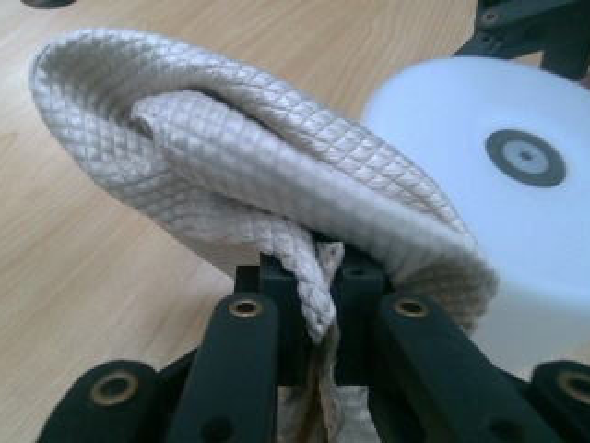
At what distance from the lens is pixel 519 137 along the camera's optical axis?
105 mm

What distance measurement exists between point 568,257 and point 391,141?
0.143ft

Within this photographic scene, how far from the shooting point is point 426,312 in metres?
0.070

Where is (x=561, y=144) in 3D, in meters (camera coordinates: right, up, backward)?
(0.067, 0.019, -0.105)

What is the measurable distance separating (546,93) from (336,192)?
0.080 metres

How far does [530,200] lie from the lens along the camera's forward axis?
9.3cm

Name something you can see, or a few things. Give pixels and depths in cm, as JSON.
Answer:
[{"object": "cloth", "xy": [260, 185], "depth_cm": 7.5}, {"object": "cylinder", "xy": [537, 202], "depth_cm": 9.3}]

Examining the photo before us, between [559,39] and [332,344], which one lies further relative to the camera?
[559,39]

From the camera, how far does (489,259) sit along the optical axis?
8.4cm

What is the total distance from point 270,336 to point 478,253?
43mm

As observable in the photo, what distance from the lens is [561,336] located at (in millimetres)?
94

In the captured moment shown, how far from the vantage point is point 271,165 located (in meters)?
0.073

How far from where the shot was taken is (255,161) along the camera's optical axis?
2.87 inches

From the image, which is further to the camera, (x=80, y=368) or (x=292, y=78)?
(x=292, y=78)

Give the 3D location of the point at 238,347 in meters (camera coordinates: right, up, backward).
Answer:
(-0.009, -0.019, -0.060)

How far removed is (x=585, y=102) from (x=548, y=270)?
0.199 feet

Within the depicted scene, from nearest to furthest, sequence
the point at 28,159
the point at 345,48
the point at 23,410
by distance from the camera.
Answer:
1. the point at 23,410
2. the point at 28,159
3. the point at 345,48

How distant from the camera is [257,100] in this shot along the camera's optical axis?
0.076 metres
